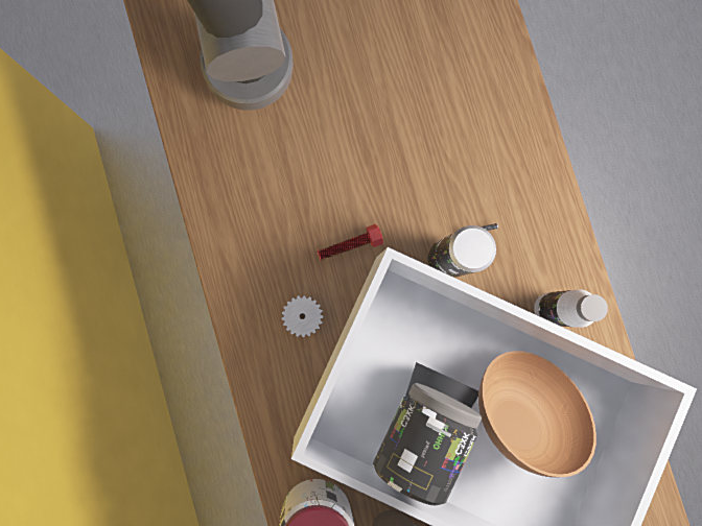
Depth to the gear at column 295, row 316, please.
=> Roughly 81.0 cm.
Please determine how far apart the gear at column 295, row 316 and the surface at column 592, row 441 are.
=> Roughly 38.7 cm.
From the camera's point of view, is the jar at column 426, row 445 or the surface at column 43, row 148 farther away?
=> The surface at column 43, row 148.
